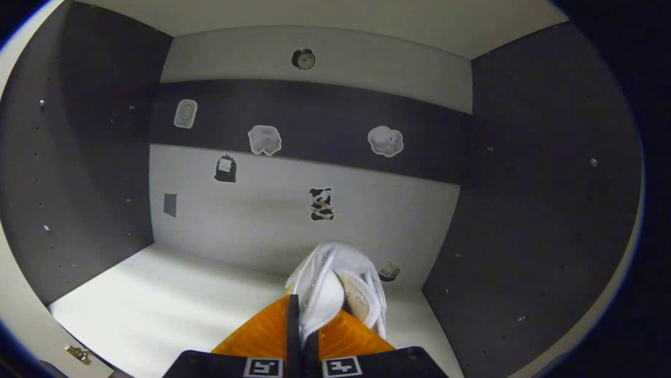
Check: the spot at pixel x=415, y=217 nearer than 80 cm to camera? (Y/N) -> Y
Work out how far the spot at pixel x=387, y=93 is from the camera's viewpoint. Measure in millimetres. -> Approximately 279 mm.
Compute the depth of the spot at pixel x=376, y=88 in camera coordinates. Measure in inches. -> About 10.9 in from the camera.
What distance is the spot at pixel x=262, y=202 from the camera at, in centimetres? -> Its depth is about 30.7 cm.
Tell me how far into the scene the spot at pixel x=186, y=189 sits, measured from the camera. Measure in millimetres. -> The camera is 300 mm from the spot at pixel x=186, y=189.
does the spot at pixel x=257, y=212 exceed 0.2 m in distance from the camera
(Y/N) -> Y
